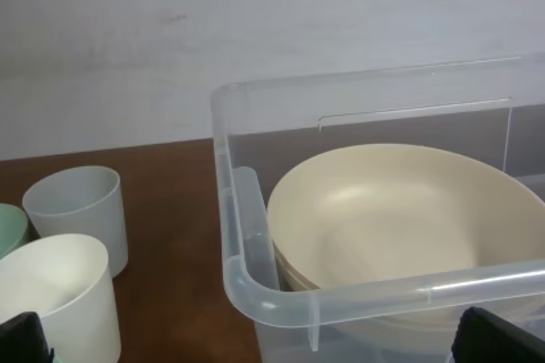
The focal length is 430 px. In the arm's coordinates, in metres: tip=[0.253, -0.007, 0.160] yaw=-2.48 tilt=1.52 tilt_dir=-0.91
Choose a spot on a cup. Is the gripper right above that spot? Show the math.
Cup: at (60, 194)
Where the gripper would land: below the picture
Gap right in the picture: about -0.175 m
Gap up in the picture: about 0.248 m
Picture right, in the arm's axes = (cos(yaw), sin(yaw)) = (cos(-2.48), sin(-2.48)) = (-0.789, -0.614)
Picture up, in the arm's axes = (-sin(yaw), cos(yaw)) = (0.614, -0.789)
Move = gap right * picture right + gap up * picture up = -0.175 * (-0.789, -0.614) + 0.248 * (0.614, -0.789) = (0.290, -0.088) m
Target = tip + move = (0.253, -0.007) + (0.290, -0.088) = (0.543, -0.095) m
Length of the move = sqrt(0.290^2 + (-0.088)^2) = 0.303 m
Lined up (within 0.02 m)? 0.303 >= 0.02, so no
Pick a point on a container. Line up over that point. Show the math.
Container: at (528, 112)
Where the gripper would land: below the picture
Gap right in the picture: about 0.264 m
Gap up in the picture: about 0.334 m
Picture right, in the arm's axes = (cos(yaw), sin(yaw)) = (cos(-2.48), sin(-2.48)) = (-0.789, -0.614)
Picture up, in the arm's axes = (-sin(yaw), cos(yaw)) = (0.614, -0.789)
Move = gap right * picture right + gap up * picture up = 0.264 * (-0.789, -0.614) + 0.334 * (0.614, -0.789) = (-0.003, -0.426) m
Target = tip + move = (0.253, -0.007) + (-0.003, -0.426) = (0.250, -0.433) m
Length of the move = sqrt((-0.003)^2 + (-0.426)^2) = 0.426 m
Lined up before the move (within 0.02 m)? 0.426 >= 0.02, so no
